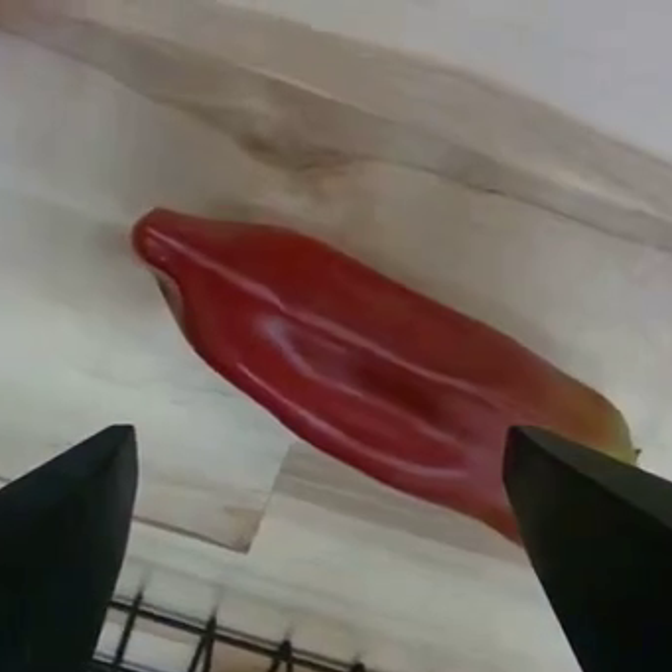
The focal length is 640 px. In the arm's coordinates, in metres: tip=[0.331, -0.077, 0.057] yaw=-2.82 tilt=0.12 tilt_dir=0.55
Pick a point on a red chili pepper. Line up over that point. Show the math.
Red chili pepper: at (391, 381)
Spot straight below the gripper: (341, 372)
Offset right in the image: about 0.011 m
Offset up in the image: about -0.002 m
Image right, in the arm's axes = (cos(yaw), sin(yaw)) = (cos(-2.82), sin(-2.82)) = (-0.949, -0.316)
Image up, in the arm's axes = (-sin(yaw), cos(yaw)) = (0.316, -0.949)
Move = offset right * image right + offset up * image up = 0.011 * (-0.949, -0.316) + (-0.002) * (0.316, -0.949) = (-0.011, -0.002) m
New position = tip + move = (0.331, -0.077) + (-0.011, -0.002) = (0.320, -0.079) m
Length of the move = sqrt((-0.011)^2 + (-0.002)^2) = 0.011 m
Lined up before moving (within 0.02 m)? 0.011 < 0.02, so yes
